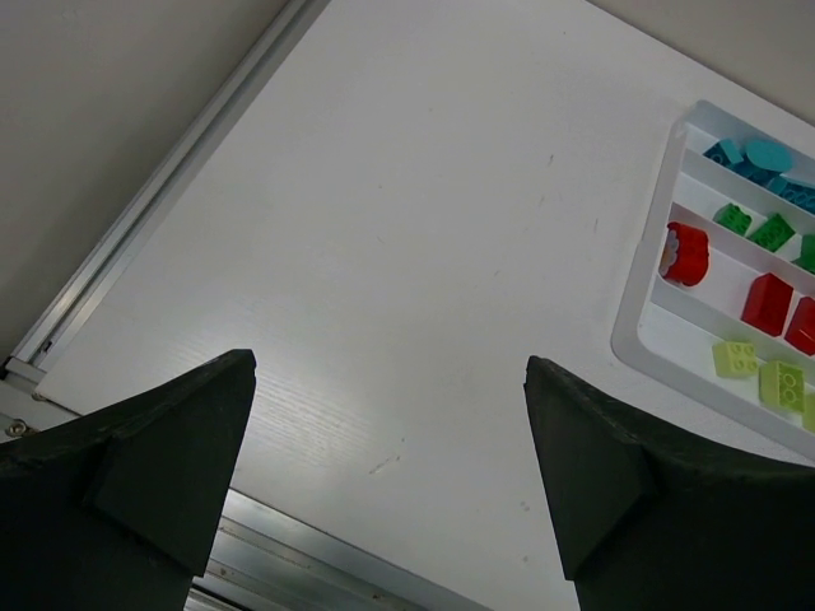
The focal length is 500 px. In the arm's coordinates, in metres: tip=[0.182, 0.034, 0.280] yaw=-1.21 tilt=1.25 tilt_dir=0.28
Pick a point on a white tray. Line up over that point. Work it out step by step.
White tray: at (669, 325)
Where the gripper would land: (323, 445)
Offset right in the image ≈ 0.338 m
Offset up in the image ≈ 0.125 m
Image right, in the arm's axes = (cos(yaw), sin(yaw)) = (cos(-1.21), sin(-1.21)) = (0.353, -0.936)
Image up, in the arm's axes = (-sin(yaw), cos(yaw)) = (0.936, 0.353)
Move = offset right × image right + offset up × image up = 0.338 × (0.353, -0.936) + 0.125 × (0.936, 0.353) = (0.236, -0.272) m
New position = tip + move = (0.182, 0.034) + (0.236, -0.272) = (0.418, -0.238) m
Distance to move = √(0.236² + (-0.272)²) = 0.360 m
Already lined up (within 0.02 m)? 0.360 ≥ 0.02, so no
